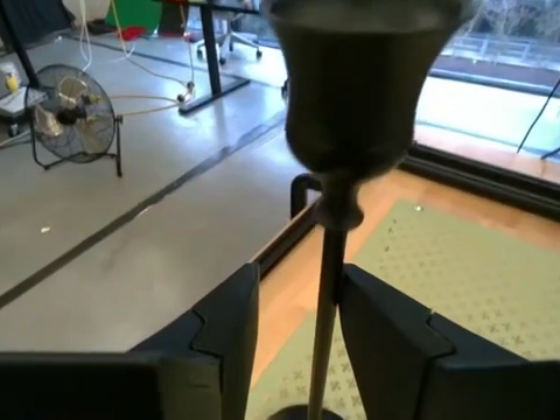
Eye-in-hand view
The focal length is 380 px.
### Camera-to-thin stem @ (x=327, y=305) range? Tell me briefly.
0.10 meters from the camera.

### Looking at this photo, is the spot at pixel (x=57, y=160) farther from the camera than the cup @ (x=354, y=81)?
Yes

### Next: the spot at pixel (x=76, y=280) or the spot at pixel (x=434, y=118), which is closer to the camera? Tell me briefly.
The spot at pixel (x=76, y=280) is closer to the camera.

